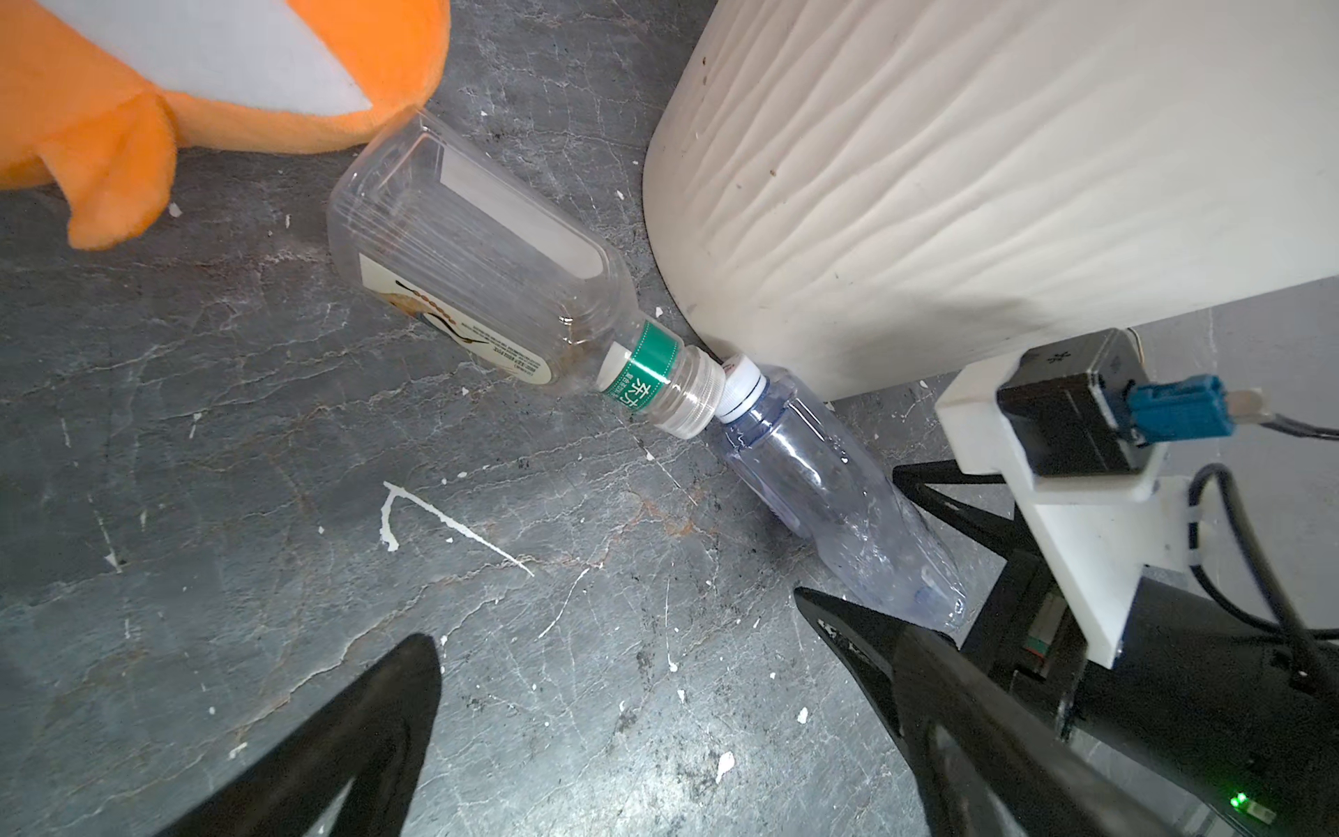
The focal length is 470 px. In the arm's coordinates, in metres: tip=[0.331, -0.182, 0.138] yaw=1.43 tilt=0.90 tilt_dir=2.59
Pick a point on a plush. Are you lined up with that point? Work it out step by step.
Plush: pixel (127, 79)
Spot straight below the gripper: (531, 618)
Gap right in the image ~ -0.138 m
Gap up in the image ~ 0.138 m
Image right, in the arm's axes = (cos(yaw), sin(yaw)) = (cos(1.43), sin(1.43)) = (0.140, 0.990)
Image up, in the arm's axes = (-sin(yaw), cos(yaw)) = (-0.990, 0.140)
Move = gap right * image right + gap up * image up = -0.138 * (0.140, 0.990) + 0.138 * (-0.990, 0.140) = (-0.156, -0.117) m
Target = tip + move = (0.331, -0.182) + (-0.156, -0.117) = (0.175, -0.299) m
Distance to move = sqrt((-0.156)**2 + (-0.117)**2) = 0.195 m
Lined up (within 0.02 m)? 0.195 >= 0.02, so no
